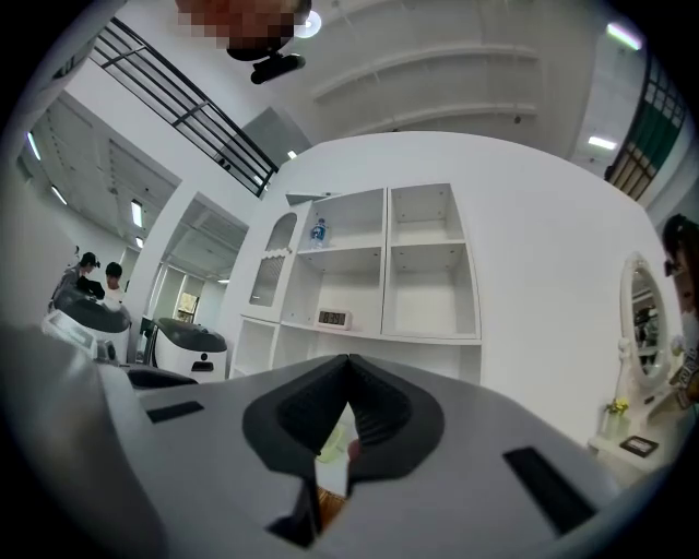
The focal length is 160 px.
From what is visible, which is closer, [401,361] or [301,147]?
[401,361]

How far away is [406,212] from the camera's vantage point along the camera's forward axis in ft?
2.649

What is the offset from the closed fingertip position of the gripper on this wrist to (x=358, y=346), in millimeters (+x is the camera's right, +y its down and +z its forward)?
(43, 289, 659)

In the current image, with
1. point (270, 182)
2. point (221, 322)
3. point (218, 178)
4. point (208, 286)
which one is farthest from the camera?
point (208, 286)

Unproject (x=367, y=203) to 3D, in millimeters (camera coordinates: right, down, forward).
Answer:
(84, -378, 812)

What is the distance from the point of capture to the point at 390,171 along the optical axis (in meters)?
1.128

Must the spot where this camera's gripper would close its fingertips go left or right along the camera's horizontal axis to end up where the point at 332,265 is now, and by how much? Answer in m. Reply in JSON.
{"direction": "left", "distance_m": 0.087}

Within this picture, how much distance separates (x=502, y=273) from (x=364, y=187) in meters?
1.062

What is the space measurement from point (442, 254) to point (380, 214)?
17.15 inches

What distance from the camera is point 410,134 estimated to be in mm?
1282

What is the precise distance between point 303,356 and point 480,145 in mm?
1912

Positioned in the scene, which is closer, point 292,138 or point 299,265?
point 299,265

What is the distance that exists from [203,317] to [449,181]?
276.64 inches

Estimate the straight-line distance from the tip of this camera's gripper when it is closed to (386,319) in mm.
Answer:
416

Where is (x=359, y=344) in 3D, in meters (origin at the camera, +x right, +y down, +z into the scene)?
(0.042, 0.332, 0.769)

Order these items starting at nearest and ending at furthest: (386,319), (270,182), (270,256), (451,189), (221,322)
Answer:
(386,319) → (451,189) → (270,256) → (221,322) → (270,182)

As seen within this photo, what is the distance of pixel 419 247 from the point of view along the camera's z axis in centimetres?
56.0

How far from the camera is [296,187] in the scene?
66.33 inches

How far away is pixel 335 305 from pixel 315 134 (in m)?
4.307

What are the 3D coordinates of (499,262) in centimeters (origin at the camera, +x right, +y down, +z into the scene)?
(68.4, -6.4, 60.9)

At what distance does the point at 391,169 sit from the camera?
113.3 centimetres

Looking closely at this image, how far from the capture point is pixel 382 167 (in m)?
1.186

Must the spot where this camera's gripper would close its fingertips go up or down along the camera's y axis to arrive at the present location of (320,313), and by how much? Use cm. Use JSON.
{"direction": "down", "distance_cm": 9.7}

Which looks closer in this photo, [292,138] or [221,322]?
[221,322]

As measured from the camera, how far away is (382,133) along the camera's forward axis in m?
1.486

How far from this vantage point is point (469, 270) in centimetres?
46.1

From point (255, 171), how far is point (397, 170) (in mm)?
2297
